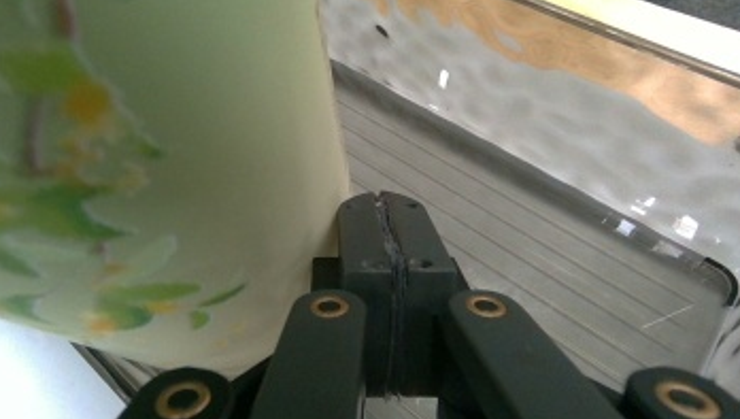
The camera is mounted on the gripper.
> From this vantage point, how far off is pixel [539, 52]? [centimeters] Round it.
15 cm.
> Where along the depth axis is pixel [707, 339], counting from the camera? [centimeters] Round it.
17 cm.
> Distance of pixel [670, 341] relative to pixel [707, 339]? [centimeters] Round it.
1 cm.
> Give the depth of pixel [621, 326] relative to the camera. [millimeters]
171 mm.
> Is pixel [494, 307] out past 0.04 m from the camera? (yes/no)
Yes.
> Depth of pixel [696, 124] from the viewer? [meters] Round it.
0.14 m.
